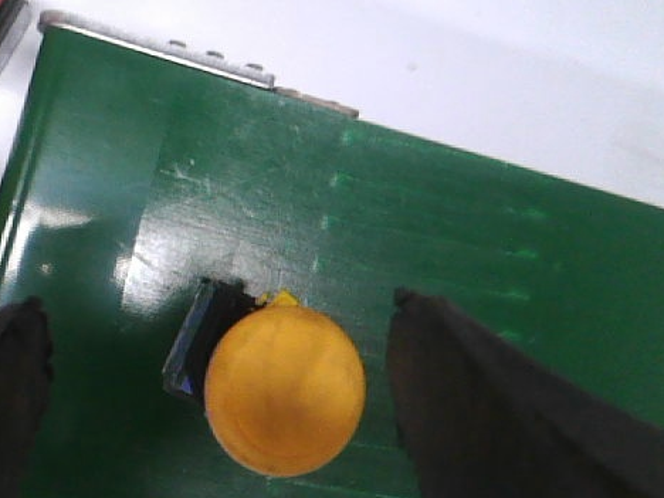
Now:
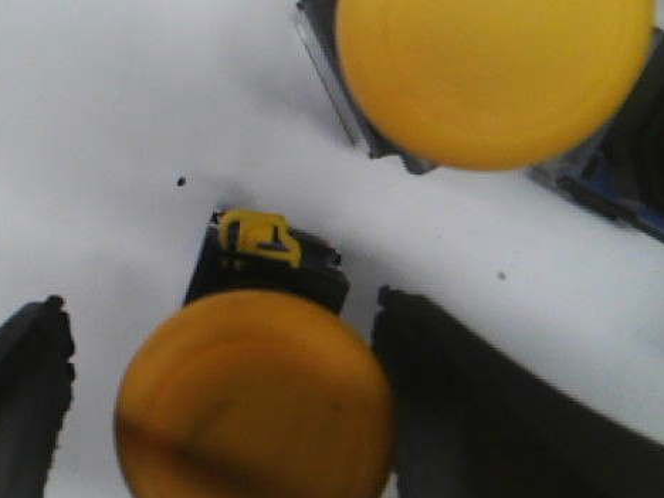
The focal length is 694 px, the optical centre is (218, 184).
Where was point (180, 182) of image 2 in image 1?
out of view
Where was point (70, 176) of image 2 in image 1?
out of view
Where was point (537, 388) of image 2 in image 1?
on the gripper
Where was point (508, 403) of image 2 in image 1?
on the gripper
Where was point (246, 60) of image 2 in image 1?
out of view
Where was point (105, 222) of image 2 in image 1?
out of view
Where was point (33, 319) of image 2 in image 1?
on the gripper
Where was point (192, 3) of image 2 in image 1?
out of view
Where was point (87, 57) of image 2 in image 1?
out of view
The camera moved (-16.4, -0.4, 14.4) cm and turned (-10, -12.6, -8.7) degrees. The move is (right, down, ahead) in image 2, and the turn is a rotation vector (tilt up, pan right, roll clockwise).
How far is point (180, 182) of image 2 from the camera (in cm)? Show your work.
Same point in image 1: out of view, so can't triangulate
Estimated depth ≈ 16.7 cm
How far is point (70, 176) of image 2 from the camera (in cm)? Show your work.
Same point in image 1: out of view, so can't triangulate
Estimated depth ≈ 16.8 cm
